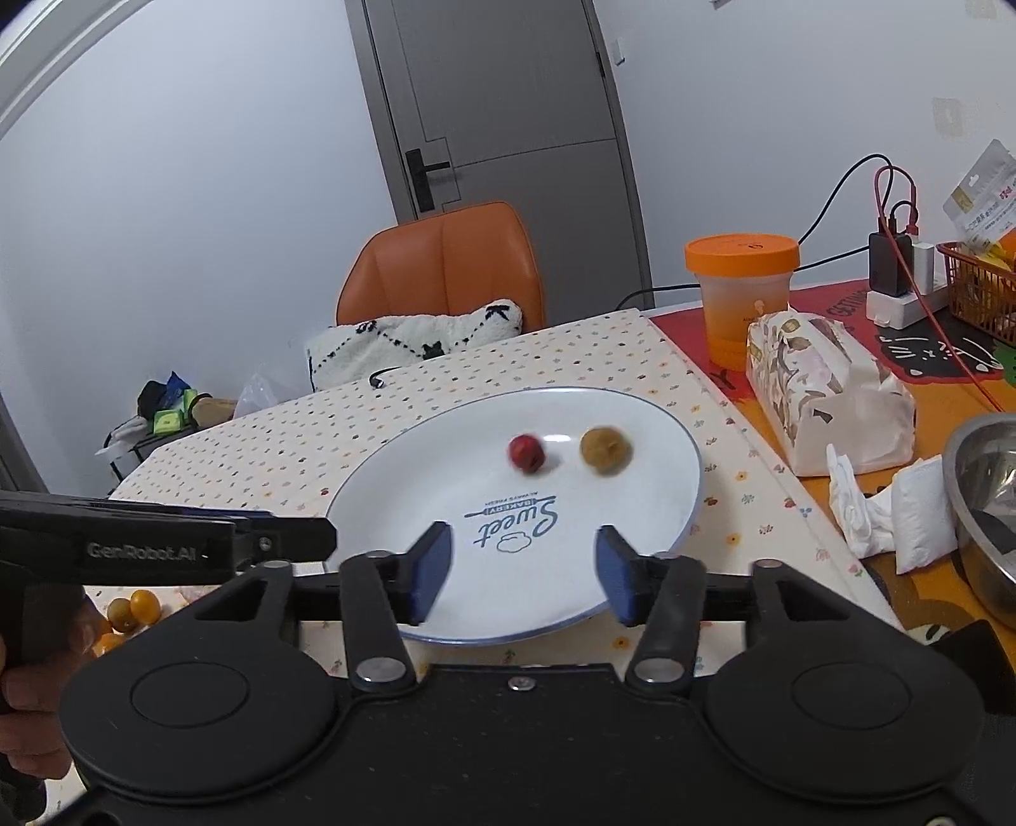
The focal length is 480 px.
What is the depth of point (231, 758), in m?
0.034
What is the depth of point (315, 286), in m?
1.620
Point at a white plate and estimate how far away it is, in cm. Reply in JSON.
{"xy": [524, 572], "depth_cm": 23.1}
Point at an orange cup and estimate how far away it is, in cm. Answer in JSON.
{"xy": [746, 270], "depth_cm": 32.4}
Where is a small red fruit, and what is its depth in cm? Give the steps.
Pixel: (527, 454)
Edge pixels: (520, 435), (532, 473)
Apparent size = √((532 - 520)² + (473 - 435)²) = 40 px
Real size ≈ 2.5 cm
Depth = focal length × real size / apparent size = 480 × 2.5 / 40 = 30.0 cm
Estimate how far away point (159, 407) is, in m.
1.563
